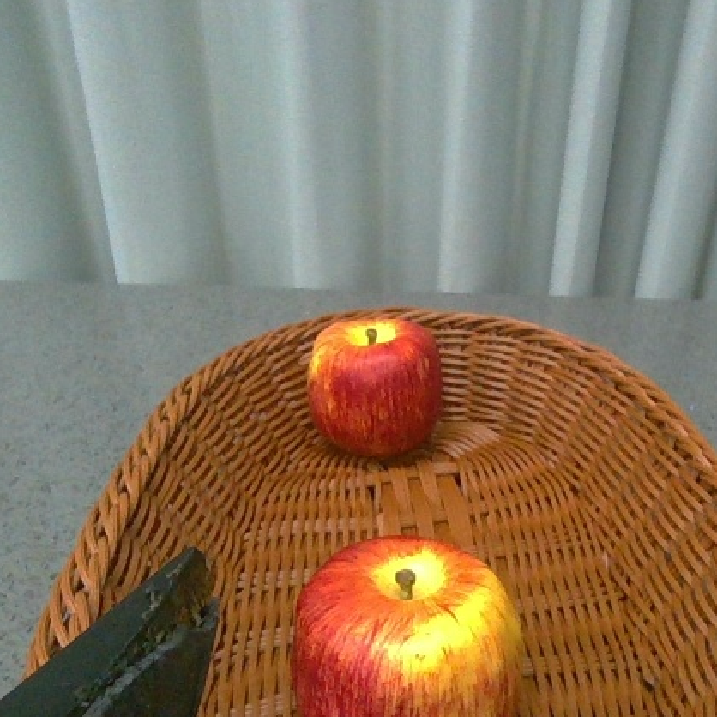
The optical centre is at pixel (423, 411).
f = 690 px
Input: Suppose the fingertips of the gripper sit at the origin. Along the camera axes, x right, y down, z forward, where is the red apple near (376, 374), in metres?
Output: (-0.031, -0.039, 0.223)
